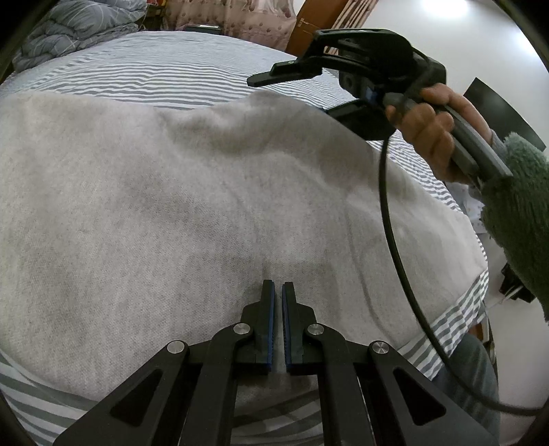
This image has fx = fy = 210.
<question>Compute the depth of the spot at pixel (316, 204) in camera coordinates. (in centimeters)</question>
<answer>The depth is 16.1 centimeters.</answer>
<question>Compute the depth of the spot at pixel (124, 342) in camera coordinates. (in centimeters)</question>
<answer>The depth is 7.1 centimeters.</answer>
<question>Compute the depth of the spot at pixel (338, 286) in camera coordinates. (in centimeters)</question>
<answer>The depth is 13.6 centimeters.</answer>
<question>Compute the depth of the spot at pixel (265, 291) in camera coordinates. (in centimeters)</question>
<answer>The depth is 10.3 centimeters.</answer>
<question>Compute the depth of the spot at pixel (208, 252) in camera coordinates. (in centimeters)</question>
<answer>The depth is 11.3 centimeters.</answer>
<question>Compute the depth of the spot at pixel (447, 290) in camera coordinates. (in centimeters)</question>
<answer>The depth is 19.4 centimeters.</answer>
